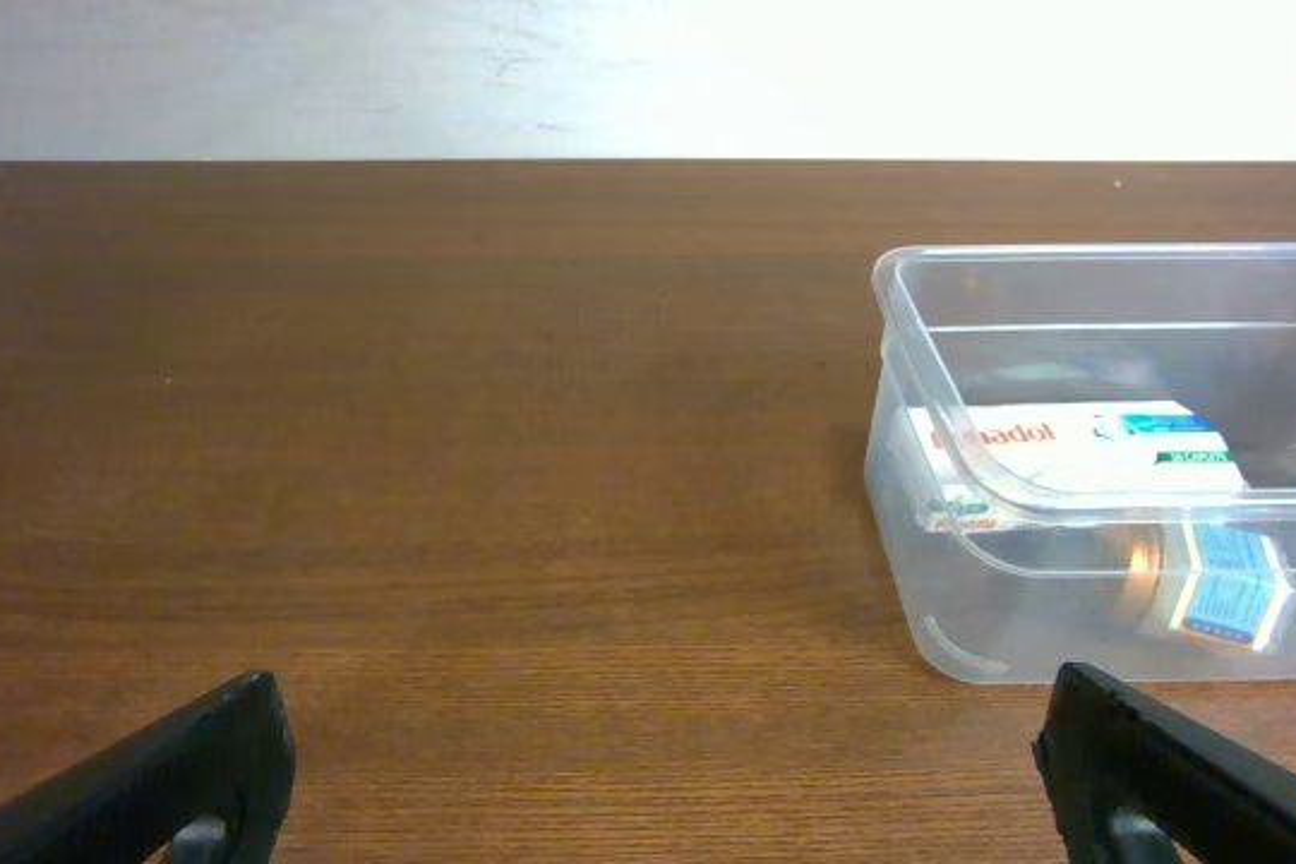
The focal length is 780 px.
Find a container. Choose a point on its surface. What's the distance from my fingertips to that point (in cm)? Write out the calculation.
Where the fingertips would meet: at (668, 709), depth ≈ 9.5 cm
Container: at (1256, 334), depth ≈ 31.1 cm
Ahead = object depth - fingertip depth = 31.1 - 9.5 = 21.6 cm
Right of the fingertips ≈ 23.5 cm
Down from the fingertips ≈ -7.3 cm
Straight-line distance = √(ahead² + right² + down²) = √(21.6² + 23.5² + (-7.3)²) = 32.7 cm
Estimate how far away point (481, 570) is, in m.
0.294
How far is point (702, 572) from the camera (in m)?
0.296
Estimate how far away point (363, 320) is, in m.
0.417
